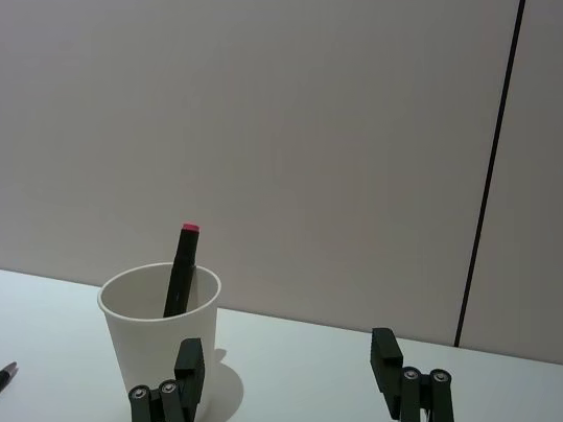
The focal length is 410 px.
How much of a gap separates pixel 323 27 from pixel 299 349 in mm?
304

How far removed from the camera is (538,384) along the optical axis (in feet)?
1.203

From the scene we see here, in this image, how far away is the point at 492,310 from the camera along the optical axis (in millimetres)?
394

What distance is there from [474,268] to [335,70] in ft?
0.737

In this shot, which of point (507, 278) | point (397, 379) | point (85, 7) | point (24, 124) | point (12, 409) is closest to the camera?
point (397, 379)

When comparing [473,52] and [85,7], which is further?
[85,7]

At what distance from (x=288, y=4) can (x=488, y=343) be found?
1.222ft

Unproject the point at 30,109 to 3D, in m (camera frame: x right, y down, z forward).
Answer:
(-0.288, -0.117, 0.470)

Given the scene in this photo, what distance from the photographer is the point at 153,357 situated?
273 mm

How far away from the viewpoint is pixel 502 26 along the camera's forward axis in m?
0.321

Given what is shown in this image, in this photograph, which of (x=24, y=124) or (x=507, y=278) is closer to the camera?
(x=507, y=278)

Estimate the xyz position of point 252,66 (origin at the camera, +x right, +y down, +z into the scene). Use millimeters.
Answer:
(-27, -135, 388)

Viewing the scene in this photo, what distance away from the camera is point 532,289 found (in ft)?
1.238

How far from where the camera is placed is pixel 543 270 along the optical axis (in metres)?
0.368

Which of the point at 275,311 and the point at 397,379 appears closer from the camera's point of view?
the point at 397,379

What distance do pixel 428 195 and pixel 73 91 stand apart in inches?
15.21

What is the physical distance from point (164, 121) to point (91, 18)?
0.123m

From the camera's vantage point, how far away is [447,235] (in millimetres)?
385

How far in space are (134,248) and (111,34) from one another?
23.6cm

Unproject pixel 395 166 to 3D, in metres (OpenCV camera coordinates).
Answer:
(0.104, -0.040, 0.378)

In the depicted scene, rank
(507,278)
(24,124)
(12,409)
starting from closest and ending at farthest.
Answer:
(12,409), (507,278), (24,124)

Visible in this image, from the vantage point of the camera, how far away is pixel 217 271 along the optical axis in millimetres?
472

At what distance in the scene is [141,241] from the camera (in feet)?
1.603
